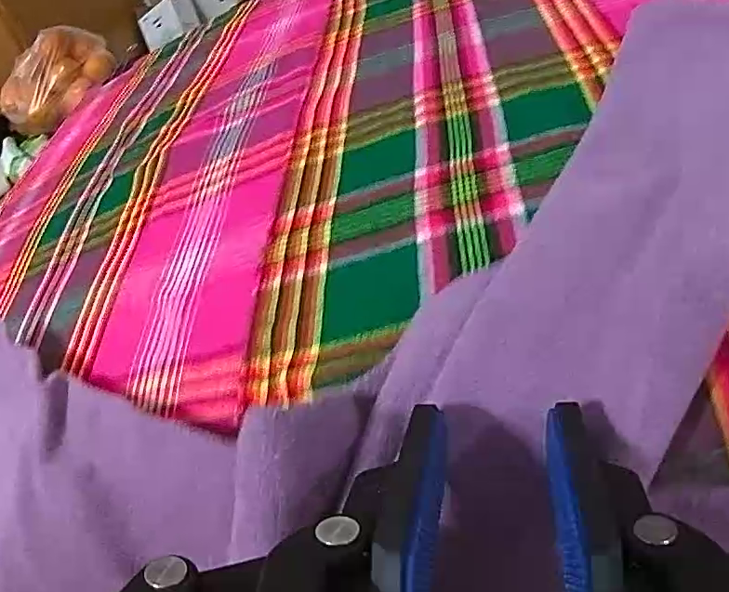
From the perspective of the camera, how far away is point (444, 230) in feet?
0.658

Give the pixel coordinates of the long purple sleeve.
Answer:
[691, 177]

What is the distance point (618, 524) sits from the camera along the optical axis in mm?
73

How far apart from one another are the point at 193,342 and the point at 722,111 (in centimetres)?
22.0

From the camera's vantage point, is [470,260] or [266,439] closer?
[266,439]

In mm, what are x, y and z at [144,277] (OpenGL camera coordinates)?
(-113, 8, -276)

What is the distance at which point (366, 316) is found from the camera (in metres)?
0.192

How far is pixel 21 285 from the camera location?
1.178ft

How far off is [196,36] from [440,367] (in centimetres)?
55.7

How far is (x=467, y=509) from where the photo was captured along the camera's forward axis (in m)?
0.121

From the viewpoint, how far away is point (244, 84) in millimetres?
385

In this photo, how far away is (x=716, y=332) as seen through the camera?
122 millimetres

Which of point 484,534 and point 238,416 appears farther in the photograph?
point 238,416

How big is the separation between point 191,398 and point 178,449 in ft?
0.118

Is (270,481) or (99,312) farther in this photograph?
(99,312)

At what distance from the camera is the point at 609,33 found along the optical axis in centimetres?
24.2

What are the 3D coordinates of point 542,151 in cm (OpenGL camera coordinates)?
(6.7, 5.6, -20.6)

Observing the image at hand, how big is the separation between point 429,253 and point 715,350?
0.104 metres
